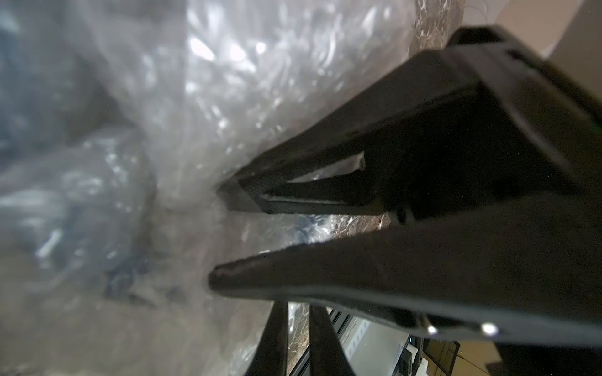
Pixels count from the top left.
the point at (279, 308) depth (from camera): 8.2 cm
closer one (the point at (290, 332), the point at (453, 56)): the point at (453, 56)
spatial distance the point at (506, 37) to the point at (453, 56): 2.7 cm
